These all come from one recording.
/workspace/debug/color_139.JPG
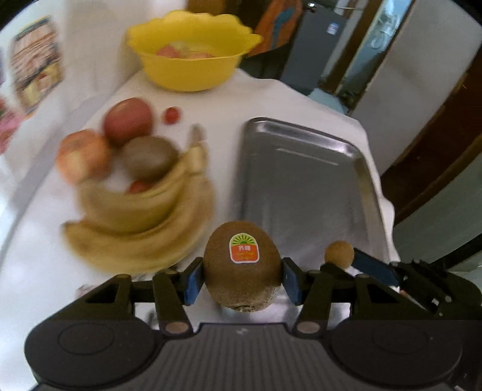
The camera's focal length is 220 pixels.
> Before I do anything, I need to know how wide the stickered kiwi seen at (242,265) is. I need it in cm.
About 4.7 cm.
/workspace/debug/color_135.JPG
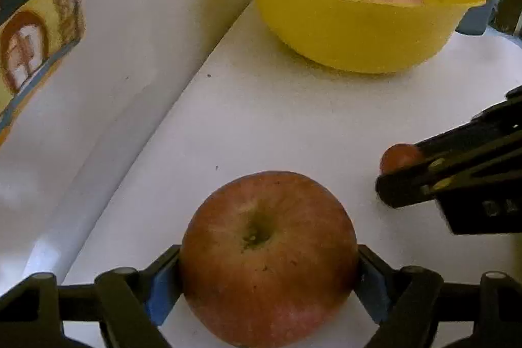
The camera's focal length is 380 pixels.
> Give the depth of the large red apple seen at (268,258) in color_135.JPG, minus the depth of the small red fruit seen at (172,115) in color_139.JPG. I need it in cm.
-15.9 cm.
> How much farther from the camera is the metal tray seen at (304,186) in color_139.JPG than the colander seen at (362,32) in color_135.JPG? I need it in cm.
5.9 cm.
